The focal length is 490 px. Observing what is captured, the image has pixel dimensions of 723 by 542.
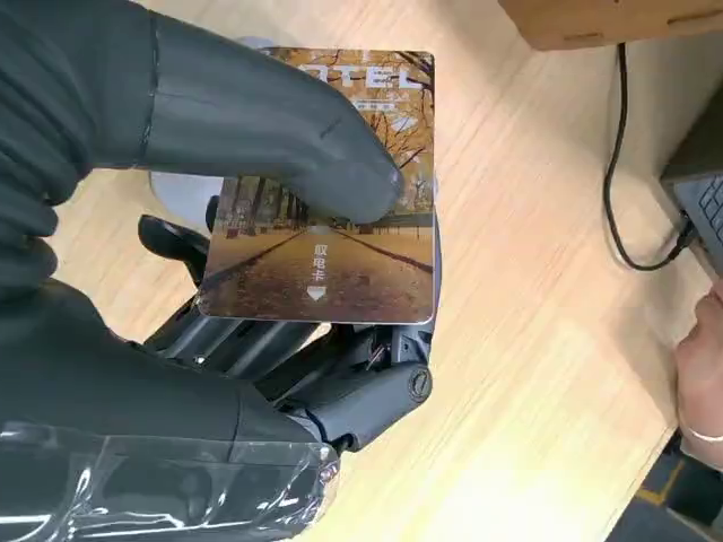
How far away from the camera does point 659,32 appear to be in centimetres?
22.1

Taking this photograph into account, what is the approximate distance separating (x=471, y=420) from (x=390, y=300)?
0.919ft

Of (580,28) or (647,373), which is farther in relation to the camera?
(647,373)

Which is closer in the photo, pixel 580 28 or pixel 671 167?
pixel 580 28

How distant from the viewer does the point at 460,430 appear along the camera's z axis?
362 millimetres

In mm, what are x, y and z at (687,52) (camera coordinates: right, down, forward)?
(247, -166, 353)

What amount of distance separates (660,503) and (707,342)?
2.262m

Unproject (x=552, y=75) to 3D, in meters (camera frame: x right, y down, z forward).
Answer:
(0.125, -0.128, 0.311)

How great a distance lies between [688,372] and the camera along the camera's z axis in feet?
1.380

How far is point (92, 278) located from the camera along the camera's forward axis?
9.16 inches

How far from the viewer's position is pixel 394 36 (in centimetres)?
26.6

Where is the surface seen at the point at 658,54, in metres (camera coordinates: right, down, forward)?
(0.216, -0.158, 0.340)

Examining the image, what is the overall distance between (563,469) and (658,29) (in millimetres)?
365

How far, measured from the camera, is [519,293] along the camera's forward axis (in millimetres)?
352

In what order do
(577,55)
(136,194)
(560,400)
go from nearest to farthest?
(136,194), (577,55), (560,400)

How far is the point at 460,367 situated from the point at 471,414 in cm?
4.6

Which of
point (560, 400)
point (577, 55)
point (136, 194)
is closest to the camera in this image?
point (136, 194)

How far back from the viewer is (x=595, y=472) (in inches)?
17.93

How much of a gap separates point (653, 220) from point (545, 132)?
0.146 m

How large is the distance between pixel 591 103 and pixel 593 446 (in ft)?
1.015

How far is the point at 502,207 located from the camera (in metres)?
0.324

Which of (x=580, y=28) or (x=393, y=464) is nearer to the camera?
(x=580, y=28)

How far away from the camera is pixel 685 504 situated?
7.295ft
